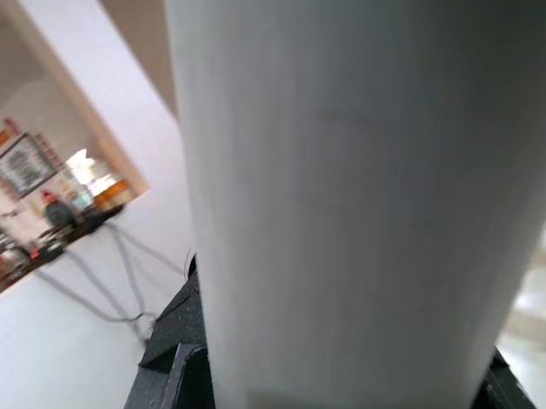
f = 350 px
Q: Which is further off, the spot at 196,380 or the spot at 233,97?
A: spot at 196,380
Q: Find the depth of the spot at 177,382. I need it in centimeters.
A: 6.1
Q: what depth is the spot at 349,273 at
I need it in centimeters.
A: 4.9
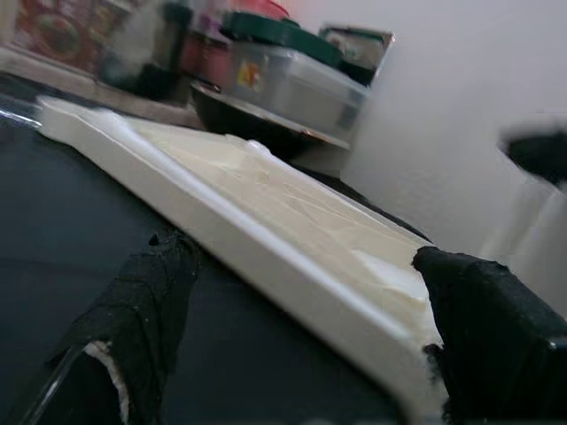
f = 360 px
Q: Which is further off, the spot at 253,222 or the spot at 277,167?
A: spot at 277,167
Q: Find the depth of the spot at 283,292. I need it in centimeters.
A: 22.4
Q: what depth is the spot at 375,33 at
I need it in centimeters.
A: 85.3
